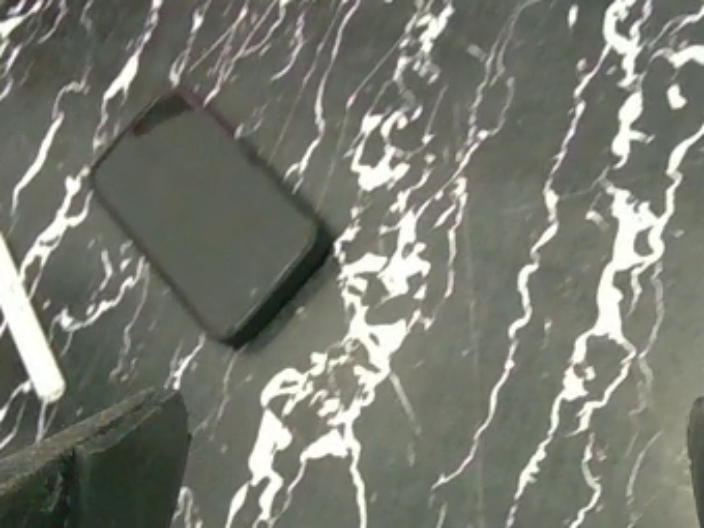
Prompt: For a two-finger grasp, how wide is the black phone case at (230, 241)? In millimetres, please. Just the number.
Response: 75

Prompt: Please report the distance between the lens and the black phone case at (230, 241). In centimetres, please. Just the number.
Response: 42.7

